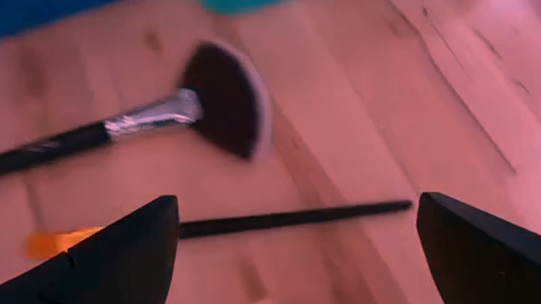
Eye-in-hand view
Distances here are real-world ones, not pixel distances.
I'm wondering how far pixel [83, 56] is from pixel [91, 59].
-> 5 mm
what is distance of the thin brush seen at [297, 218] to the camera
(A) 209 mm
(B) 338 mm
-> A
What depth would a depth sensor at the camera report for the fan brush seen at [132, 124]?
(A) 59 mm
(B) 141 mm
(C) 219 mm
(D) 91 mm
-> C
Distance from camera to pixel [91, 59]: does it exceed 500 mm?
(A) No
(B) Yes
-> A
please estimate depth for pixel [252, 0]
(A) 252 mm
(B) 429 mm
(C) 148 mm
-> A
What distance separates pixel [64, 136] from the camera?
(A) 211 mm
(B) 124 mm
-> A
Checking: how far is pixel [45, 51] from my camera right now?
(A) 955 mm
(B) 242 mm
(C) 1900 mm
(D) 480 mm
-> B
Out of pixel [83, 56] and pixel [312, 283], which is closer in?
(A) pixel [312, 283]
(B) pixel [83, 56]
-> A
